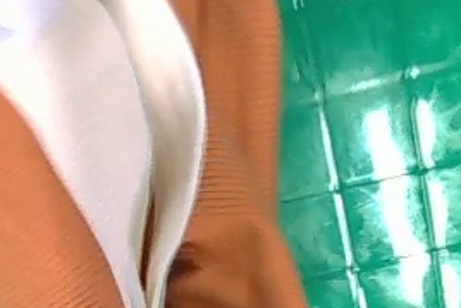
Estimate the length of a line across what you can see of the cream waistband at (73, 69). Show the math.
Real size ≈ 4.1 cm
Edges: (13, 104), (174, 14)
Size in the image = √((174 - 13)² + (104 - 14)²) = 184 px
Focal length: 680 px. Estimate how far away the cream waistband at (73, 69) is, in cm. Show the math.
Distance from the camera = focal length · real size / size in the image = 680 · 4.1 / 184 = 15.2 cm
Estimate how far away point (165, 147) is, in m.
0.146
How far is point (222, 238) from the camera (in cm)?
16.3
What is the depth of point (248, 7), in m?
0.172
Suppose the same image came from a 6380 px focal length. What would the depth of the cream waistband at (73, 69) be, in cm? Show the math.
Distance from the camera = focal length · real size / size in the image = 6380 · 4.1 / 184 = 142.2 cm
